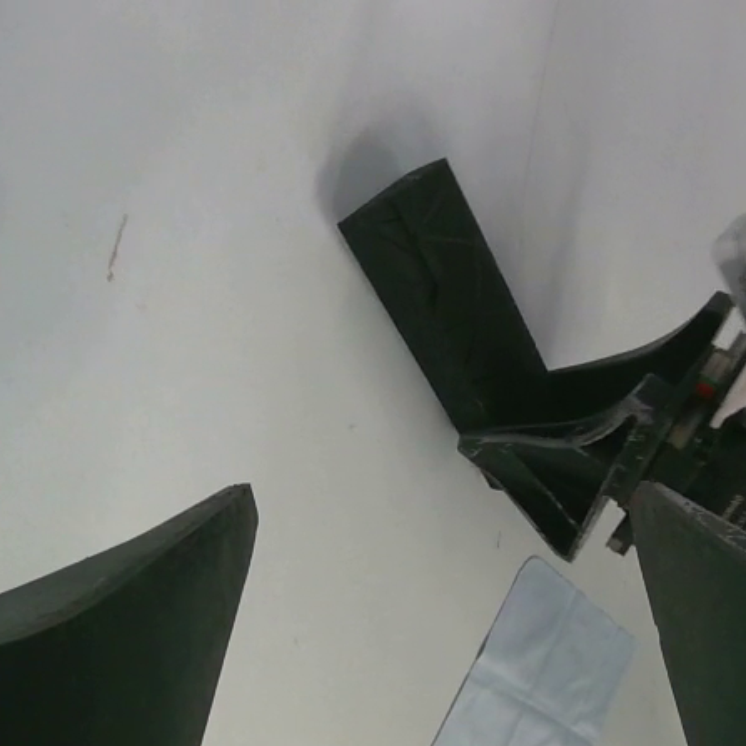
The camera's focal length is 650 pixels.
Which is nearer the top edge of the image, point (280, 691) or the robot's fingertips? the robot's fingertips
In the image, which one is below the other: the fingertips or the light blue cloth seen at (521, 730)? the light blue cloth seen at (521, 730)
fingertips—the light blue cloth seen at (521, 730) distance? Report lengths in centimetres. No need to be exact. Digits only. 29
